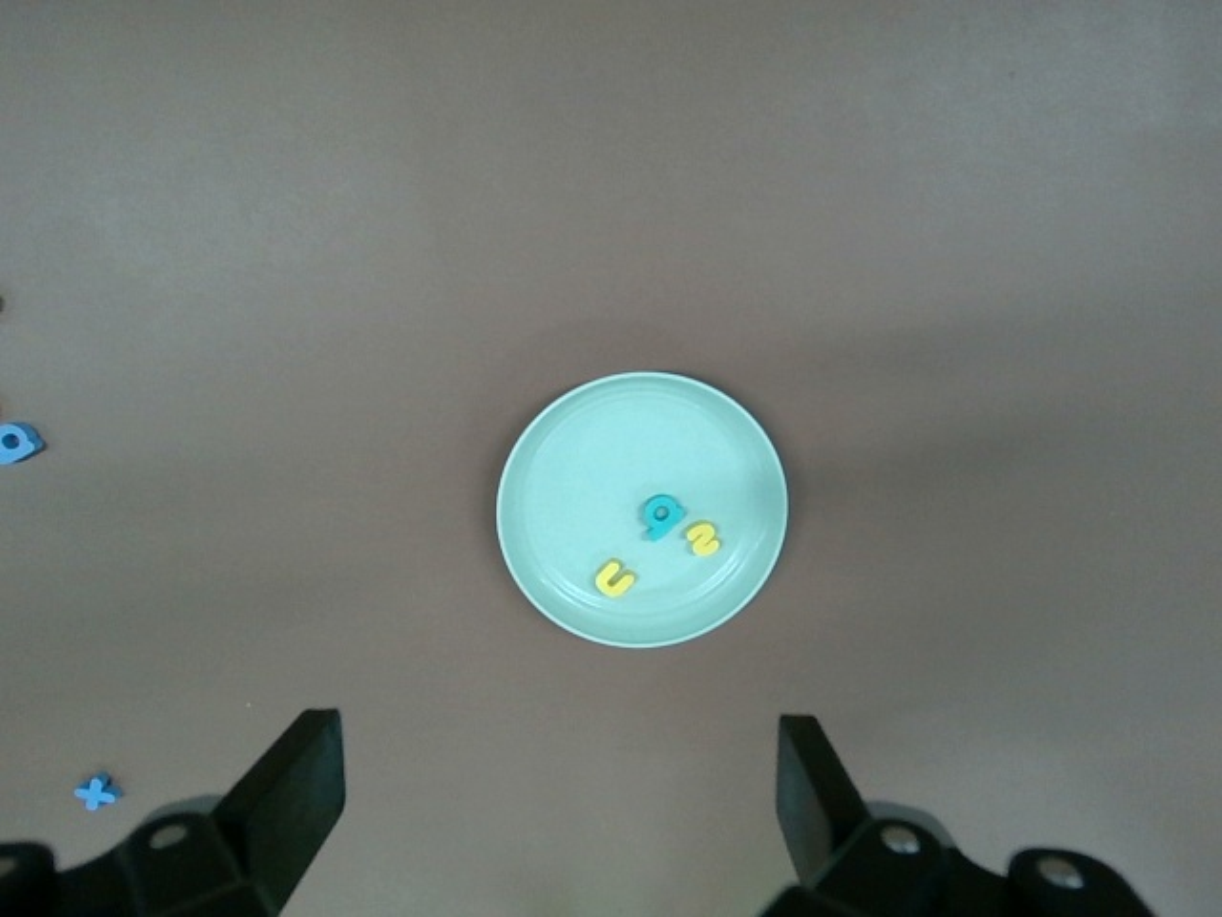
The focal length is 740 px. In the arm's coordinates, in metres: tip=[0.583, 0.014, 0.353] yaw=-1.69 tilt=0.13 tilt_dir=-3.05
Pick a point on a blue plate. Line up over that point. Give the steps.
Blue plate: at (642, 505)
Going straight down, the gripper lands at: (579, 425)
Offset right in the picture ≈ 0.042 m
Offset up in the picture ≈ -0.059 m
Picture right, in the arm's axes = (cos(yaw), sin(yaw)) = (cos(-1.69), sin(-1.69)) = (-0.119, -0.993)
Picture up, in the arm's axes = (-sin(yaw), cos(yaw)) = (0.993, -0.119)
Move = offset right * picture right + offset up * picture up = 0.042 * (-0.119, -0.993) + (-0.059) * (0.993, -0.119) = (-0.064, -0.035) m
Goal = tip + move = (0.583, 0.014) + (-0.064, -0.035) = (0.519, -0.021) m
Distance to move = sqrt((-0.064)^2 + (-0.035)^2) = 0.073 m
Lined up before the move (within 0.02 m)? 0.073 >= 0.02, so no
